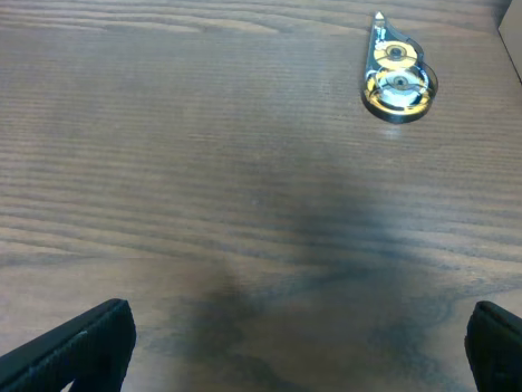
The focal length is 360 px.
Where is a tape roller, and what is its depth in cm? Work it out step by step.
Location: (399, 86)
Edge pixels: (366, 64), (434, 75)
Span in the image = √((434 - 366)² + (75 - 64)²) = 69 px
Physical span ≈ 4.5 cm
Distance from the camera = focal length · physical span / span in the image = 360 · 4.5 / 69 = 23.5 cm
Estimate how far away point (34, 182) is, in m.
0.214
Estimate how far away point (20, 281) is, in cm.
18.5
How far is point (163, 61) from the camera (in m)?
0.262
